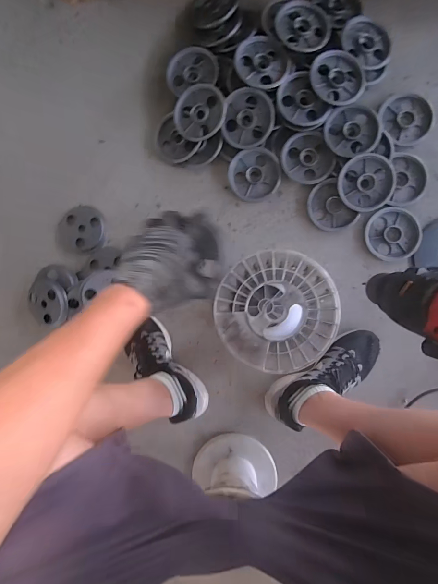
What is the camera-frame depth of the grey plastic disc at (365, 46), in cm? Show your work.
Opposite edges: (346, 23), (388, 62)
Physical span parallel to the image plane ≈ 13.2 cm
Span in the image = sqrt((388 - 346)^2 + (62 - 23)^2) = 57 px
Focal length ≈ 290 px
Distance = focal length * physical span / span in the image = 290 * 13.2 / 57 = 67.2 cm
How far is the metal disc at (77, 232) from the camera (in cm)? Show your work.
Opposite edges: (80, 204), (80, 254)
Physical span parallel to the image plane ≈ 12.6 cm
Span in the image = 254 - 204 = 50 px
Distance = focal length * physical span / span in the image = 290 * 12.6 / 50 = 73.1 cm
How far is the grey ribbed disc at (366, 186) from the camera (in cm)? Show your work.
Opposite edges: (366, 153), (366, 212)
Physical span parallel to the image plane ≈ 13.5 cm
Span in the image = 212 - 153 = 59 px
Distance = focal length * physical span / span in the image = 290 * 13.5 / 59 = 66.4 cm
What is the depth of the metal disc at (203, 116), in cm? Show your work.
Opposite edges: (200, 83), (200, 141)
Physical span parallel to the image plane ≈ 13.4 cm
Span in the image = 141 - 83 = 58 px
Distance = focal length * physical span / span in the image = 290 * 13.4 / 58 = 67.0 cm
